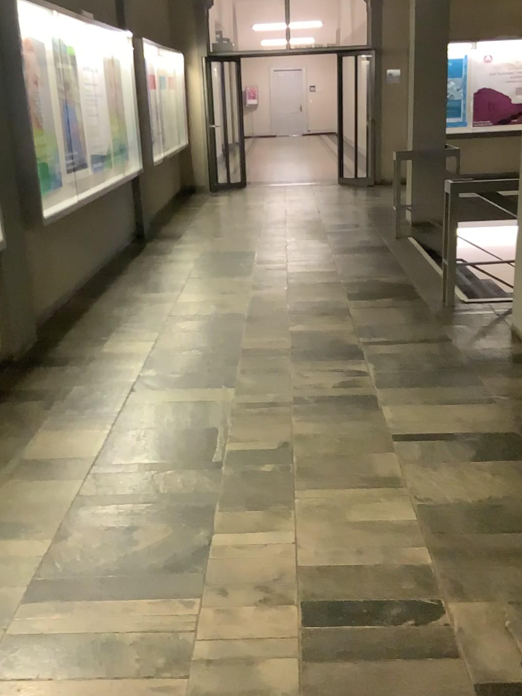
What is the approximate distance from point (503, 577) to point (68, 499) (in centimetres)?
167

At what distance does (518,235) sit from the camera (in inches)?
184

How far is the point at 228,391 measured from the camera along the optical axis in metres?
4.26

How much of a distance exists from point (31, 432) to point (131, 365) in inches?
37.9

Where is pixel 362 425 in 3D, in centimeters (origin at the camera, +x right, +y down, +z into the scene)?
(48, 37, 378)

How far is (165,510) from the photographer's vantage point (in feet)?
10.1

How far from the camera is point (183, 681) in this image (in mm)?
2172

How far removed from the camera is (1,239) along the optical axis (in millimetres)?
4591

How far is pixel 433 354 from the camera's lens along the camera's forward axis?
4663mm

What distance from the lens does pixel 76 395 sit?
4.29 m

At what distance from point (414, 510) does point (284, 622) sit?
810 millimetres

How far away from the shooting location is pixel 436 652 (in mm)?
2234

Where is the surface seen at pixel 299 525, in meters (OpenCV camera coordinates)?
(0.14, 0.65, 2.93)

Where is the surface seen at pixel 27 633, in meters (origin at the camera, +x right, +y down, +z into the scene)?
(-0.69, 0.85, 2.38)

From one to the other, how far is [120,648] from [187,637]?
194 millimetres

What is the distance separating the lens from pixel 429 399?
4041mm
